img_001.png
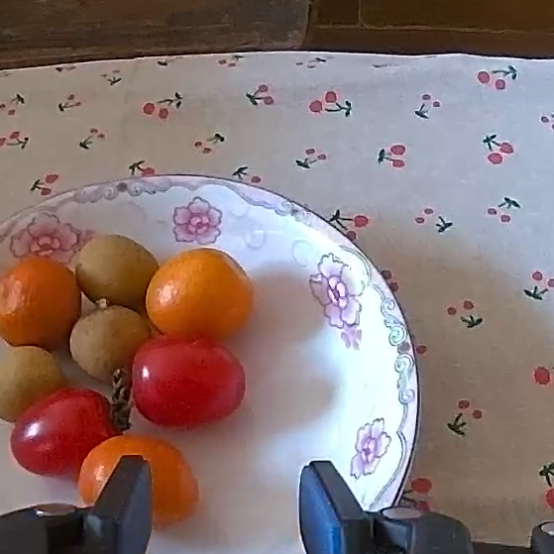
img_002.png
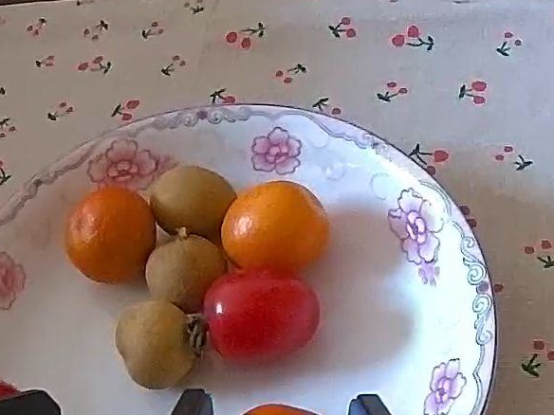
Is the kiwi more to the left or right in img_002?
Left
